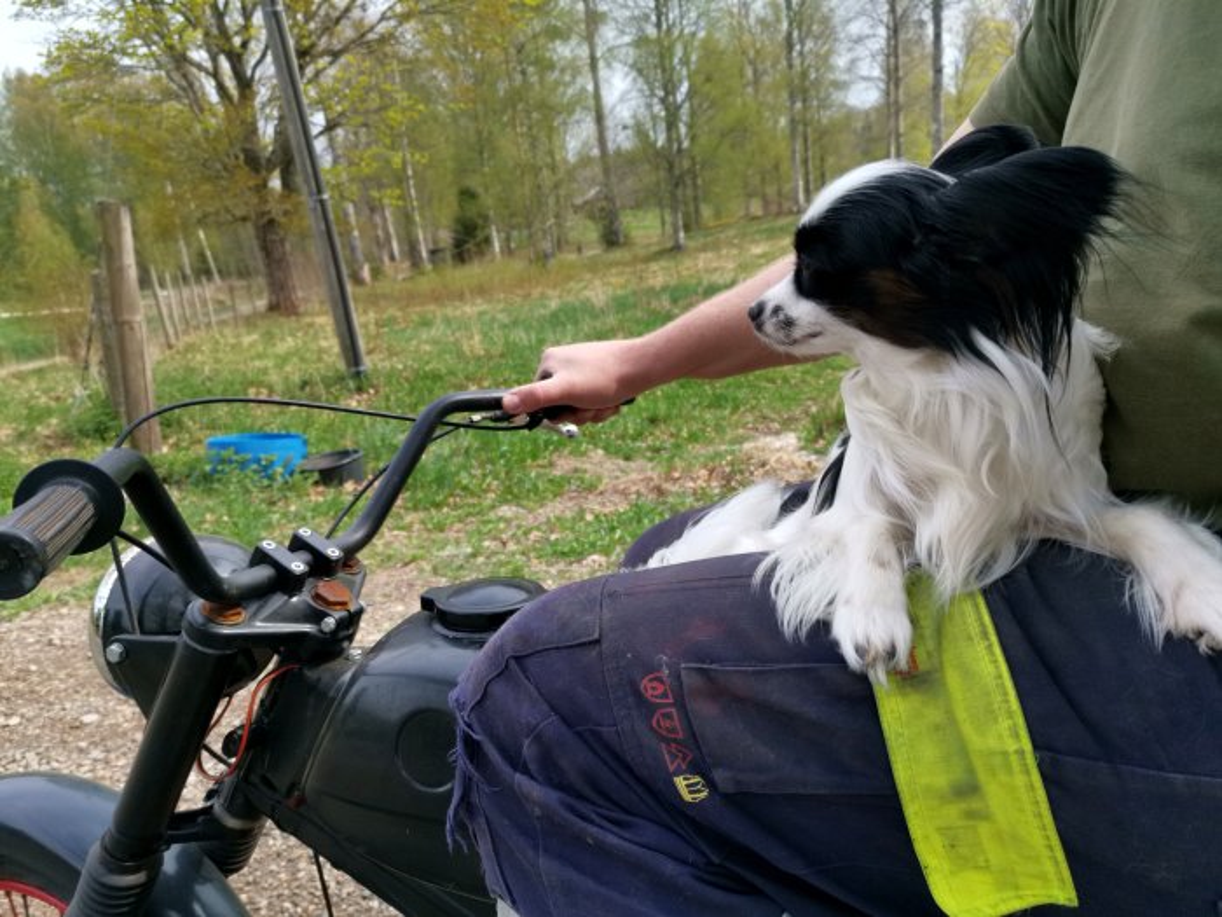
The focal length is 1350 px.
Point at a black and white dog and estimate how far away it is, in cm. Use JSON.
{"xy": [957, 400], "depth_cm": 96.7}
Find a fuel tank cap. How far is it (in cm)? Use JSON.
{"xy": [479, 603], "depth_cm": 102.3}
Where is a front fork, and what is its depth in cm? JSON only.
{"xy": [152, 785], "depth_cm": 92.7}
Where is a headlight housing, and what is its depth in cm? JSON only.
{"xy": [154, 620], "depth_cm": 99.3}
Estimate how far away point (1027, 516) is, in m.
0.964
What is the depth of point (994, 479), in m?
0.979
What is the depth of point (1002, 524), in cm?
96.1
